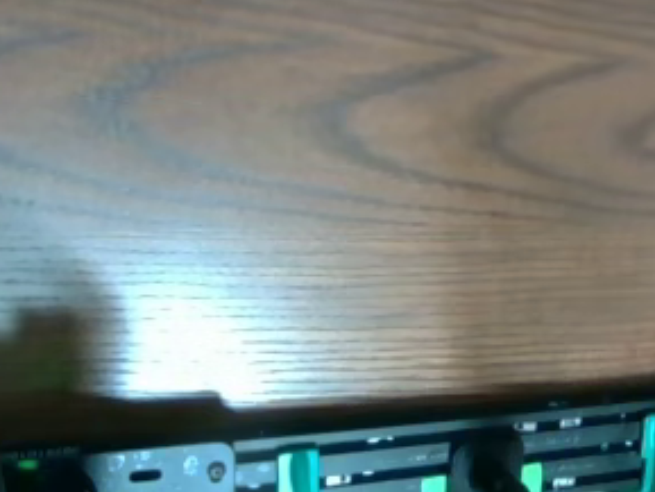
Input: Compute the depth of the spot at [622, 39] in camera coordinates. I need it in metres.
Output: Approx. 0.420 metres
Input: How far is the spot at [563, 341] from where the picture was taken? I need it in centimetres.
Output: Approx. 45.5 centimetres
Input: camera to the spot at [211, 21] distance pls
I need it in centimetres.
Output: Approx. 36.1 centimetres
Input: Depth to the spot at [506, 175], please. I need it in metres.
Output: Approx. 0.420 metres
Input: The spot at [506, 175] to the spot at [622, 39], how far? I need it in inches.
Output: Approx. 4.2 inches
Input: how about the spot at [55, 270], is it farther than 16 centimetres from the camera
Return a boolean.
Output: True
